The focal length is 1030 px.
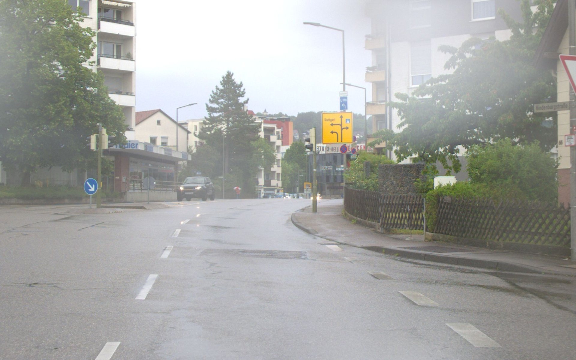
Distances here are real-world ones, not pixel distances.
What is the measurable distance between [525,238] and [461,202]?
7.14 ft

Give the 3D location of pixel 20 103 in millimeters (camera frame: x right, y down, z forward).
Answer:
(-16071, -4391, 62253)

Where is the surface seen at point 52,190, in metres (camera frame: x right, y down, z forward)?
(-13.58, 0.79, 59.66)

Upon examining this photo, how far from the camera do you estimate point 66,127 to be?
60.0 metres

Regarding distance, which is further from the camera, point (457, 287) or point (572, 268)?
point (572, 268)

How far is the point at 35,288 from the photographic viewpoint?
42.3ft

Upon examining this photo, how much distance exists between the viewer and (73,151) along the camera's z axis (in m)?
62.9

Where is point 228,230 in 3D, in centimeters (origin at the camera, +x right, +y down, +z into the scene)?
(-147, 136, 2613)

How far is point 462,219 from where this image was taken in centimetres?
2115

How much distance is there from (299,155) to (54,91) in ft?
64.9

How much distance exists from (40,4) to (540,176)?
44794 millimetres

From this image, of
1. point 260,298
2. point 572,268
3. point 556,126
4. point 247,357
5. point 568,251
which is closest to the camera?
point 247,357

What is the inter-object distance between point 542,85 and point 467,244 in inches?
275

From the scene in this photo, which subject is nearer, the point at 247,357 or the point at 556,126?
the point at 247,357

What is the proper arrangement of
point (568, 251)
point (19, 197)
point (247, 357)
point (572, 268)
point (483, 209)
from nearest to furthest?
point (247, 357), point (572, 268), point (568, 251), point (483, 209), point (19, 197)

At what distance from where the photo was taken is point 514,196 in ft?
71.2

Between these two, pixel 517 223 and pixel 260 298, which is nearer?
pixel 260 298

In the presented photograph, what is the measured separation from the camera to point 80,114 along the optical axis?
2370 inches

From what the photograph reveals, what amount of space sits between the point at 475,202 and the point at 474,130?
33.3 feet

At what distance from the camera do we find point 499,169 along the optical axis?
22.0 metres

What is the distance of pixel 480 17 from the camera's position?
1915 inches

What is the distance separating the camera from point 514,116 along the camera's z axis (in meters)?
26.4

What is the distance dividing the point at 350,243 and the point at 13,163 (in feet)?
163
